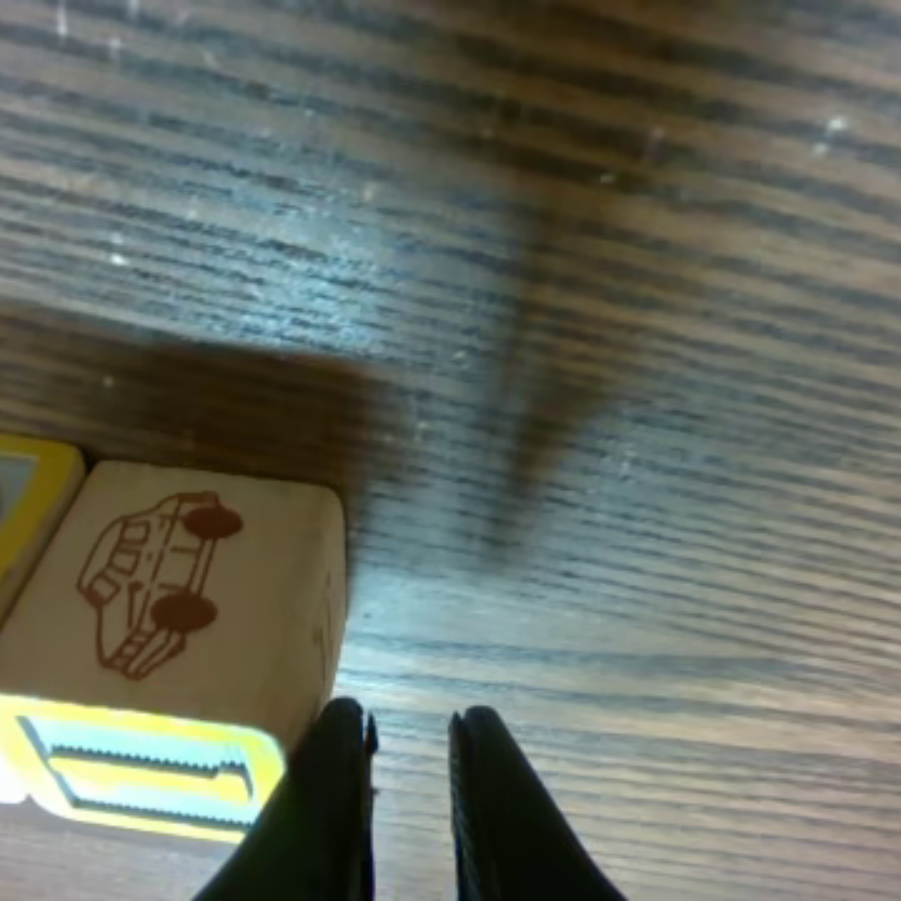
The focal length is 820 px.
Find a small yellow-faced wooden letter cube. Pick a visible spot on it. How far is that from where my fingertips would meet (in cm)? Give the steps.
Where the fingertips would meet: pixel (431, 744), depth ≈ 9.5 cm
Small yellow-faced wooden letter cube: pixel (153, 684), depth ≈ 7.7 cm
Ahead = object depth − fingertip depth = 7.7 − 9.5 = -1.8 cm
Right of the fingertips ≈ -2.6 cm
Down from the fingertips ≈ -1.2 cm
Total distance = √(ahead² + right² + down²) = √((-1.8)² + (-2.6)² + (-1.2)²) = 3.4 cm
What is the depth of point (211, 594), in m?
0.083
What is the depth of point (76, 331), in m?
0.082
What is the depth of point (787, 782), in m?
0.132
